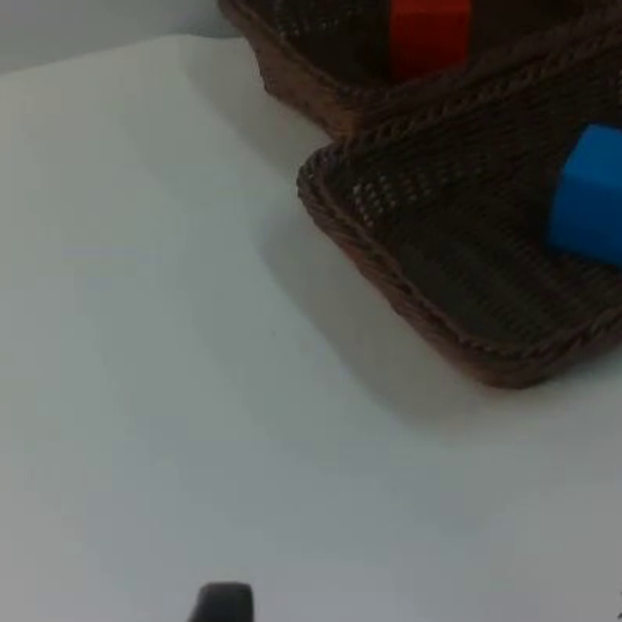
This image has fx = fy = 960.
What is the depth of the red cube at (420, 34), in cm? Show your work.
Physical size ≈ 5.0 cm
Opposite edges: (389, 34), (468, 34)
Apparent size = 468 − 389 = 79 px
Distance from the camera = focal length × physical size ÷ apparent size = 960 × 5.0 ÷ 79 = 60.8 cm
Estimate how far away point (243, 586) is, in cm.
42.1
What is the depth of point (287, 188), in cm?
62.8
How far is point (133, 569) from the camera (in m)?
0.46
